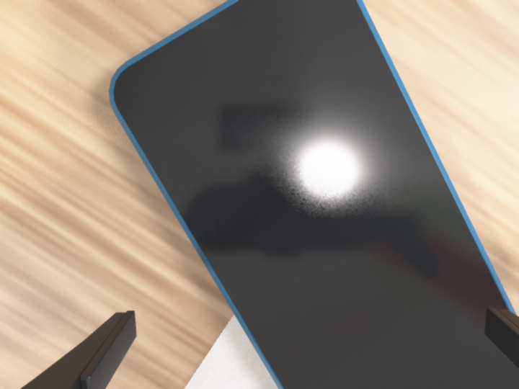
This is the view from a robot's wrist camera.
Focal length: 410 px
The hand is nearer to either the point at 471,96 or the phone near 316,197, and that one is the phone near 316,197.
The point at 348,27 is located 79 mm from the end effector's fingertips.
The fingertips would draw level with the point at 8,299 after a forward move of 27 mm.
To center on the point at 8,299, the arm must translate left.
